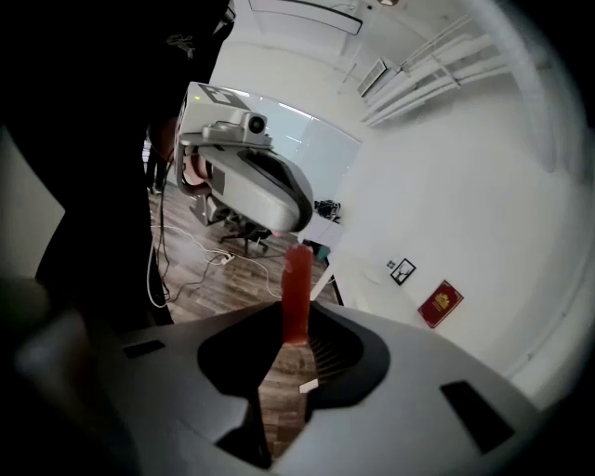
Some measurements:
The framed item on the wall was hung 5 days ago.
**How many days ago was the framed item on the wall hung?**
It was hung 5 days ago.

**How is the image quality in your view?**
Fisheye-distorted, somewhat soft, with dark edges.

**Is pixel (313, 108) located more distant from the camera compared to the strip near (297, 292)?**
Yes.

**pixel (234, 315) vs pixel (315, 248), which is further away**
It's pixel (315, 248).

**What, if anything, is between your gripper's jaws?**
A long, reddish object is between the jaws.

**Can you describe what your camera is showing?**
A fisheye view of a white-walled room with a wooden floor shows a person in dark clothing on the left, a grey and white device with a lens in the middle, and gripper jaws with a red object between them in the foreground.

